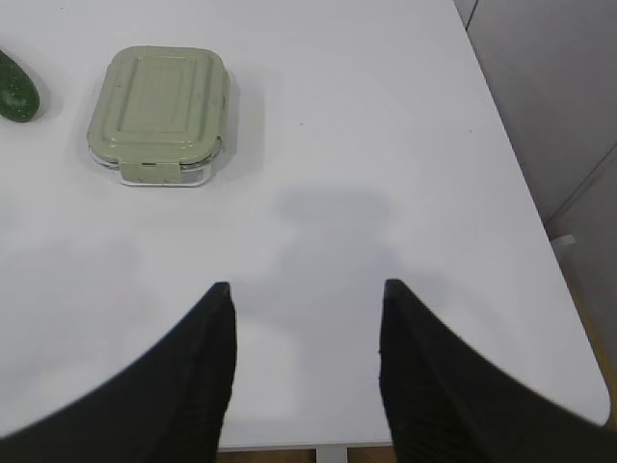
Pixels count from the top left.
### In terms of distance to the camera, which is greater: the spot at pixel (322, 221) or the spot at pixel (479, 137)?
spot at pixel (479, 137)

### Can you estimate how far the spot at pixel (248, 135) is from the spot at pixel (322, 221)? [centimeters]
12.3

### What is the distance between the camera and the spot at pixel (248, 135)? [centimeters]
47.0

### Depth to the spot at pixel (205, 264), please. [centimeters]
38.4

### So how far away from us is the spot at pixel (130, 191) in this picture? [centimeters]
41.9

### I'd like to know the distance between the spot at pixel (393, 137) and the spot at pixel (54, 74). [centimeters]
35.7

